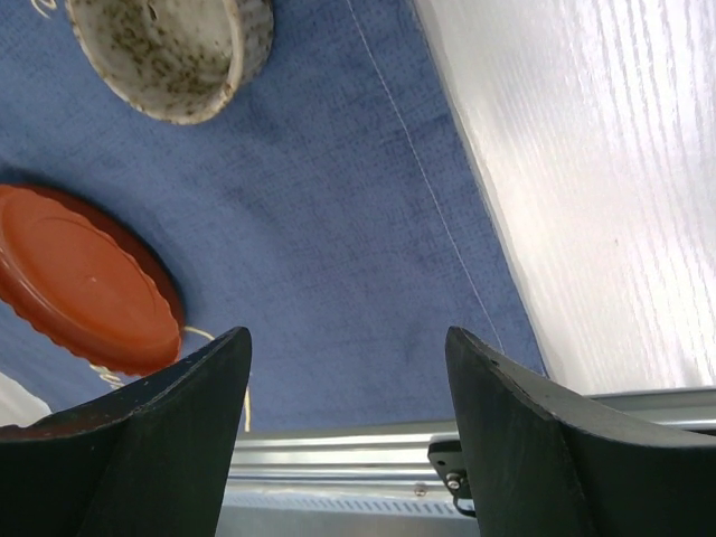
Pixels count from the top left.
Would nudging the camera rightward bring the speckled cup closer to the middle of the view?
No.
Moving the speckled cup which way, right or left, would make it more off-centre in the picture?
Left.
